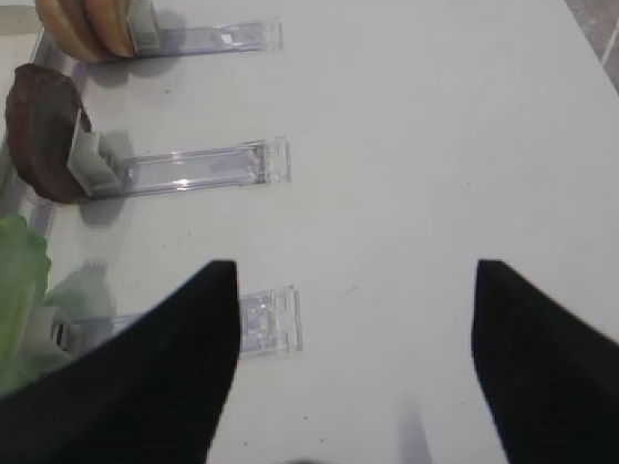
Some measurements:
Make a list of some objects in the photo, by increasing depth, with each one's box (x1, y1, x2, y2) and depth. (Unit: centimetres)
- green toy lettuce: [0, 215, 51, 395], 29.6 cm
- clear plastic rail: [73, 287, 303, 359], 33.3 cm
- clear plastic rail: [92, 137, 290, 199], 40.5 cm

